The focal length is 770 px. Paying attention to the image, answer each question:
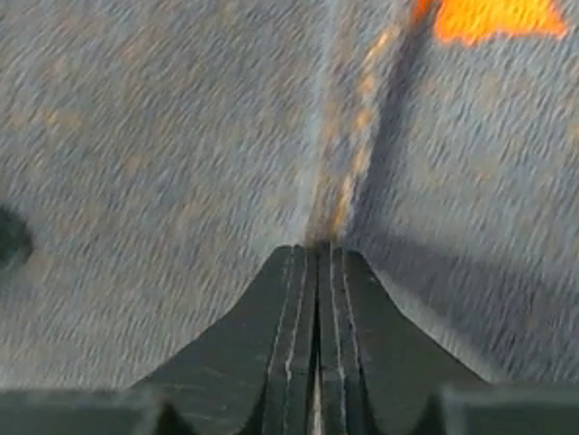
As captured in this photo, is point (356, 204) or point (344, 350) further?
point (356, 204)

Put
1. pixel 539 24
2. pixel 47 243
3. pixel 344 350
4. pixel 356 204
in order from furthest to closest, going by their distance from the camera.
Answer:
pixel 47 243, pixel 356 204, pixel 539 24, pixel 344 350

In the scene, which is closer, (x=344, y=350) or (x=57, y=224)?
(x=344, y=350)

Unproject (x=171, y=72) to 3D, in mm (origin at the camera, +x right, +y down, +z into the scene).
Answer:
(-22, -28, 145)

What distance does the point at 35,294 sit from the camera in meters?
0.162

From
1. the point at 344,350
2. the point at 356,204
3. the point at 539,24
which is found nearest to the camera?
the point at 344,350

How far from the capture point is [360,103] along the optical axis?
0.133 meters

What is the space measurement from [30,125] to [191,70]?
3.5cm

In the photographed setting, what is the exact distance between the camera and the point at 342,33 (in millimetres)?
132

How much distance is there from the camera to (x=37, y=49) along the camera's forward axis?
14.8 centimetres

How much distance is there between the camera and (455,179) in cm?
12.9

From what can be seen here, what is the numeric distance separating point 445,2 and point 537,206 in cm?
3.7

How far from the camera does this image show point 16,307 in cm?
16.4

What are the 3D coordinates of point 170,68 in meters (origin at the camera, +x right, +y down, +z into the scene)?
(-0.023, -0.028, 0.145)

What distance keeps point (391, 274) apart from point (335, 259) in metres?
0.011

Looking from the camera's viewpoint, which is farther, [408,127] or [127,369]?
[127,369]

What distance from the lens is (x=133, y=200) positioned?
15.2cm

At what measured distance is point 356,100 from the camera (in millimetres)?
133

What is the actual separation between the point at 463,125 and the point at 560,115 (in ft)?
0.055

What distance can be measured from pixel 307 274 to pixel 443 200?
0.087 ft

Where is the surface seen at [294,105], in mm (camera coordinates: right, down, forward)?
(1, -20, 139)

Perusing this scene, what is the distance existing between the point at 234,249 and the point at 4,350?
5.7 centimetres

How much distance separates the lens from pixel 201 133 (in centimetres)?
14.6
